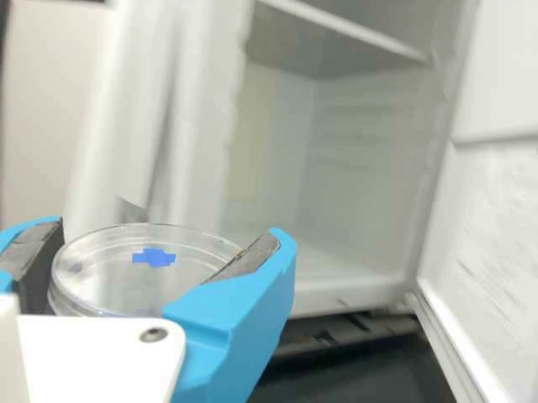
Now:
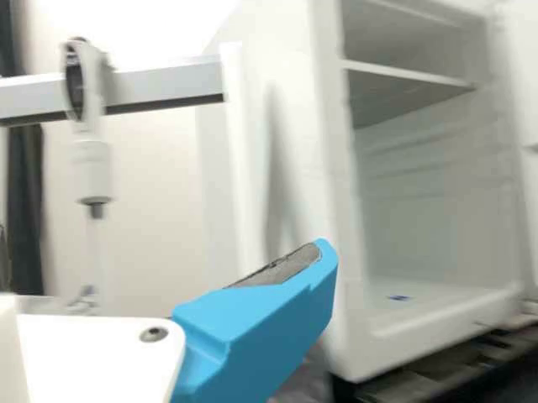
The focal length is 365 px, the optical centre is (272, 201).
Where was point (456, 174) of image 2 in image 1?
[389, 152]
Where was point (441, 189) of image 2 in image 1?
[372, 164]
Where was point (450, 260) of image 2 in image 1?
[358, 237]
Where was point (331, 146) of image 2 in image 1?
[214, 89]
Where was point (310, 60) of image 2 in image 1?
out of view
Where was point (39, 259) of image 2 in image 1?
out of view
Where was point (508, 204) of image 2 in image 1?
[420, 196]
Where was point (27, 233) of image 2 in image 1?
out of view
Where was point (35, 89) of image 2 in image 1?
out of view
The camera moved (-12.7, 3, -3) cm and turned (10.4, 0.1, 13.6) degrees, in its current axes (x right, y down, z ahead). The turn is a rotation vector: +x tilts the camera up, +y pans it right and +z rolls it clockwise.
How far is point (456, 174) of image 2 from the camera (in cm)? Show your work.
Match in image 1: (389, 152)
Lens distortion: small
With the camera's turn undone = (389, 152) rotated by (-10.4, -0.1, -13.6) degrees = (380, 192)
Disparity in x = 380 − 456 = -76 px
Pixels from centre = 380 − 272 = 108 px
Depth = (focal length × move right − pixels from centre × move ahead) ÷ disparity = (365 × (-12.7) − 108 × (-3)) ÷ (-76) = (-4635.5 − (-324)) ÷ (-76) = -4311.5 ÷ (-76) = 56.7 cm
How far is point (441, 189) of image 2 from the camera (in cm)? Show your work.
Match in image 1: (372, 164)
Lens distortion: small
With the camera's turn undone = (372, 164) rotated by (-10.4, -0.1, -13.6) degrees = (367, 208)
Disparity in x = 367 − 441 = -74 px
Pixels from centre = 367 − 272 = 95 px
Depth = (focal length × move right − pixels from centre × move ahead) ÷ disparity = (365 × (-12.7) − 95 × (-3)) ÷ (-74) = (-4635.5 − (-285)) ÷ (-74) = -4350.5 ÷ (-74) = 58.8 cm
